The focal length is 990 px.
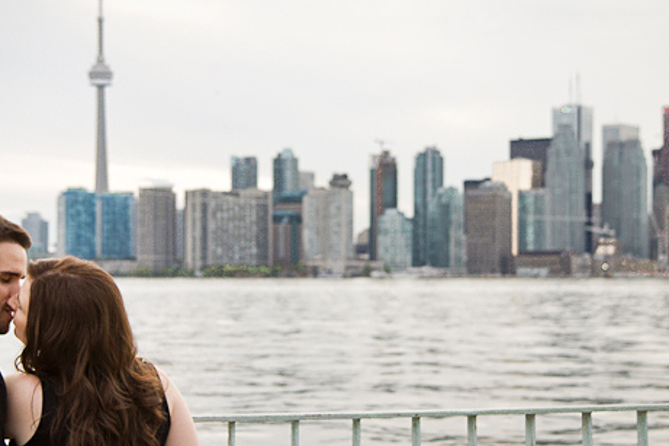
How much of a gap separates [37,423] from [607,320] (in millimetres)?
74712

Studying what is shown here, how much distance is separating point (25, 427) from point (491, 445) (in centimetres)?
1743

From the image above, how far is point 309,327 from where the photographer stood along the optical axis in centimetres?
6627

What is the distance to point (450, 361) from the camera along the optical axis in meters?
41.3

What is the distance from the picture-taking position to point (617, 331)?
6033 centimetres

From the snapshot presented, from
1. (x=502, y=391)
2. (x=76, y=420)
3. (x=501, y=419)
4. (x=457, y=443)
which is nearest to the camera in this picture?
(x=76, y=420)

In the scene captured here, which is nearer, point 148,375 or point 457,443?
point 148,375

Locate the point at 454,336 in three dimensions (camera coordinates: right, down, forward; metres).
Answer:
(6.98, 6.58, 57.66)

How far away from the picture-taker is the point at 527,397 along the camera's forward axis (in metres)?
28.5

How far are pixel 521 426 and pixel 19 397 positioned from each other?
19.8 m

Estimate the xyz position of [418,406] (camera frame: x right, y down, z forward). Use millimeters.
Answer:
(2154, 4687, 25369)

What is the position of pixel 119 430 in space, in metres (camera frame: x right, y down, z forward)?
(-0.58, 0.56, 2.65)

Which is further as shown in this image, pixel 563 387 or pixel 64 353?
pixel 563 387

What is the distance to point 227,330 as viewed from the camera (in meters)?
62.4

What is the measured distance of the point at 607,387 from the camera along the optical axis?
31.5 meters

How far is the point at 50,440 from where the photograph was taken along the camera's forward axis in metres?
2.62

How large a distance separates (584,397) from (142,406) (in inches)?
1087

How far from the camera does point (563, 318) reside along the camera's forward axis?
76575mm

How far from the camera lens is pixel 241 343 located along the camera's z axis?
168ft

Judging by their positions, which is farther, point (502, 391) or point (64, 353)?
point (502, 391)

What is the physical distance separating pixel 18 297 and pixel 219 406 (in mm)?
23740

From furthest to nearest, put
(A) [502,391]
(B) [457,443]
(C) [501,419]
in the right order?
(A) [502,391] > (C) [501,419] > (B) [457,443]

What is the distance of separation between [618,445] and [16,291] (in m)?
17.9
